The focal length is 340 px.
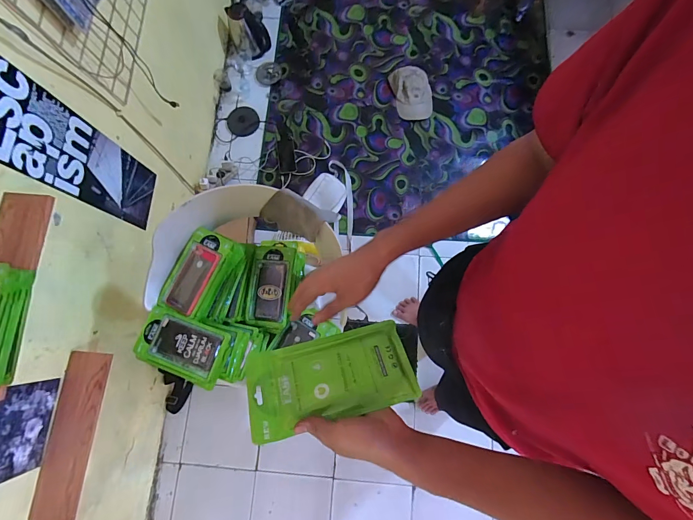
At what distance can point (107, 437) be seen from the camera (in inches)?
41.73

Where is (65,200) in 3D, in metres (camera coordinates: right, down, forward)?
(-0.689, -0.145, 0.844)

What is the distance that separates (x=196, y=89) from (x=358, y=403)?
5.226ft

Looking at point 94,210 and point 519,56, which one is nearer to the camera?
point 94,210

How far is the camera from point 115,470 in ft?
3.558

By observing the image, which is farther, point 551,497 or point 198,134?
point 198,134

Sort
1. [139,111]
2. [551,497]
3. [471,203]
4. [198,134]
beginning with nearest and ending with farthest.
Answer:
[551,497]
[471,203]
[139,111]
[198,134]

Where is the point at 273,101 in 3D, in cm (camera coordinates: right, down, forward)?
(-34.6, -75.0, 162.8)

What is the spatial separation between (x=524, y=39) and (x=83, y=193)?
1946 millimetres

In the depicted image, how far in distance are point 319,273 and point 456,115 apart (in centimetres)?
140.9

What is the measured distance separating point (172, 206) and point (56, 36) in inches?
23.42

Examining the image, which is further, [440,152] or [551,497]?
[440,152]

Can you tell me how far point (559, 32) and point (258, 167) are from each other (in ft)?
5.184

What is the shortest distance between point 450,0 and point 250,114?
45.92 inches

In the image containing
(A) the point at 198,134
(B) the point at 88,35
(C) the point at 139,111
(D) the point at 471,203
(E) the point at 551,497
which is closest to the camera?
(E) the point at 551,497

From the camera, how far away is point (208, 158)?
1.515 metres

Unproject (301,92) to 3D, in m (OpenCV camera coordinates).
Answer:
(-0.220, -0.814, 1.668)

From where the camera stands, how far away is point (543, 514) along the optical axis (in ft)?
1.053

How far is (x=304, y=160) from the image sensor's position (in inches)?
61.84

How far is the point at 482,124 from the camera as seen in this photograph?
5.125ft

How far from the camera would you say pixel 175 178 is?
1303 millimetres

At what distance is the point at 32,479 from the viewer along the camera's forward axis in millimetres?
804

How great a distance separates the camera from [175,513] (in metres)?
1.284
